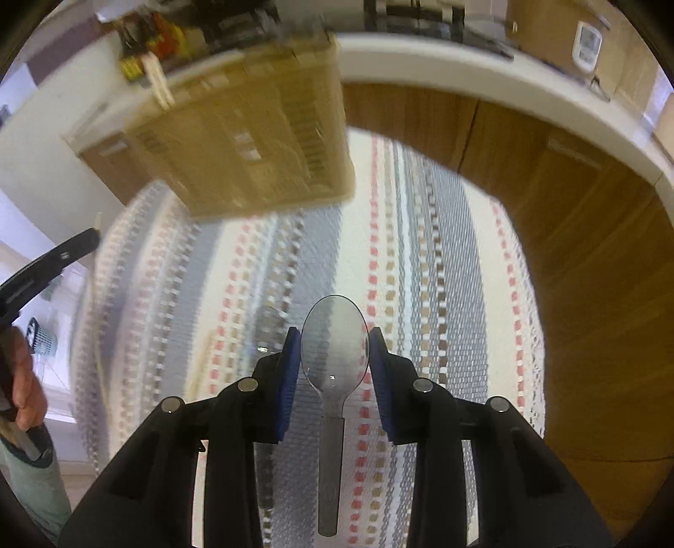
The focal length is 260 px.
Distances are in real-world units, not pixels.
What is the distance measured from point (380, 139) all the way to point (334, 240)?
0.152m

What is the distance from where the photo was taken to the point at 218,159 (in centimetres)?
18.6

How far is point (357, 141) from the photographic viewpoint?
0.934 ft

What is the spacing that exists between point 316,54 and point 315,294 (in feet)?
0.586

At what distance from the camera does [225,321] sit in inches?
8.32

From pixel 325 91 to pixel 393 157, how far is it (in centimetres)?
14.4

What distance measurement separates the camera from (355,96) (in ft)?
1.024

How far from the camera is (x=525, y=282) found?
7.39 inches

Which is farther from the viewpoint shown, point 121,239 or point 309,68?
point 121,239

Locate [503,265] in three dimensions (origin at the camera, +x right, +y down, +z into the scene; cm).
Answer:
(15.0, -0.7, 19.7)

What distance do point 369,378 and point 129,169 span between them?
2.512ft

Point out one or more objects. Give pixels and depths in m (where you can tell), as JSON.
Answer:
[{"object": "basket", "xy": [261, 139], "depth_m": 0.172}, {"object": "clear plastic spoon", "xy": [334, 358]}]

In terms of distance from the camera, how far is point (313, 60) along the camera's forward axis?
0.117 meters

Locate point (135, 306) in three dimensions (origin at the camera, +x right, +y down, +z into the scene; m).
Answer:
(-0.231, 0.037, 0.232)

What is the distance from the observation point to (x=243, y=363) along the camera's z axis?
7.65 inches

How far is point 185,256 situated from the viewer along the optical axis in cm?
24.9

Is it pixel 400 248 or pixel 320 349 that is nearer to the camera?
pixel 320 349

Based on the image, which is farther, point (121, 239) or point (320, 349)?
point (121, 239)
